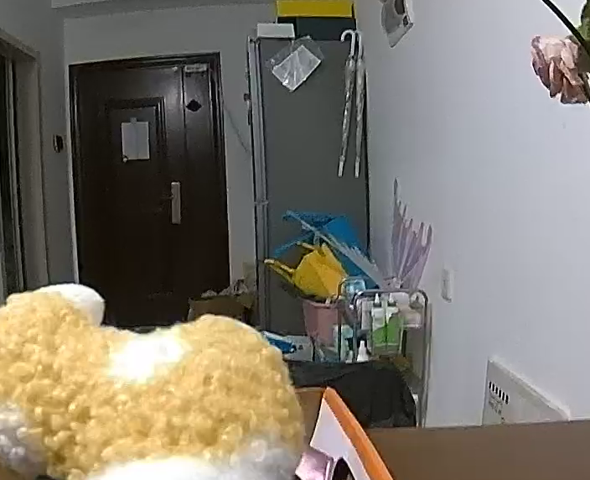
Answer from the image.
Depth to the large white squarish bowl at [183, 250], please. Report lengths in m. I can't see the large white squarish bowl here.
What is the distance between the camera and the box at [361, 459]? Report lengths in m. 0.34 m
